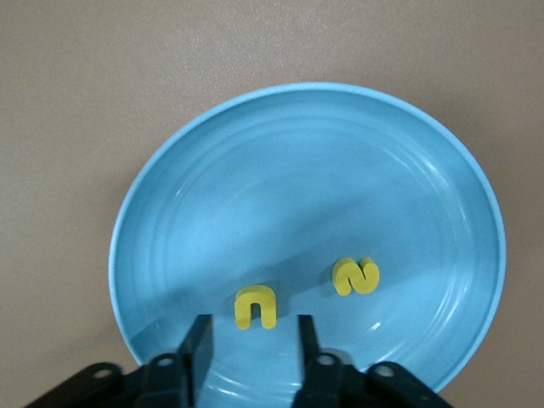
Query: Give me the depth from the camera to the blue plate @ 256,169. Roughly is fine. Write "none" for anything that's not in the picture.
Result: 17 cm.
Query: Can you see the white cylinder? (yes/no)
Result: No.
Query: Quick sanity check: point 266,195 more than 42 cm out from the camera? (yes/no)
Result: No.
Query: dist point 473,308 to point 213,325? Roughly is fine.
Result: 14 cm.
